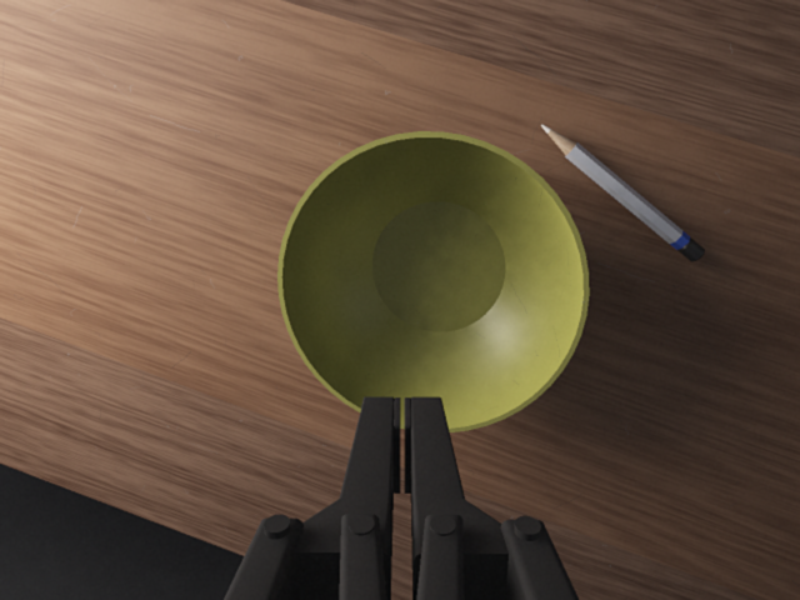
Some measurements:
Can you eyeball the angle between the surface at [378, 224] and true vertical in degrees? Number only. 52
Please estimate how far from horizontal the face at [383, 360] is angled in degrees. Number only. 50
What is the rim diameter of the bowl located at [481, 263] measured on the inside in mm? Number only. 154
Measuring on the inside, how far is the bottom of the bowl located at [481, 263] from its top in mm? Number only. 56
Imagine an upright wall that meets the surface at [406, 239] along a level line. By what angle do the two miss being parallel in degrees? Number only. 90
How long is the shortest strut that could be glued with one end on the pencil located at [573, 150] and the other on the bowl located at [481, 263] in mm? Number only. 39
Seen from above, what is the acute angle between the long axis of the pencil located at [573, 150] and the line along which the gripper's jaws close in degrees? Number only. 37
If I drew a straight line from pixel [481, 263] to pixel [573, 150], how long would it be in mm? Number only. 80
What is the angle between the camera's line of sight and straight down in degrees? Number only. 20
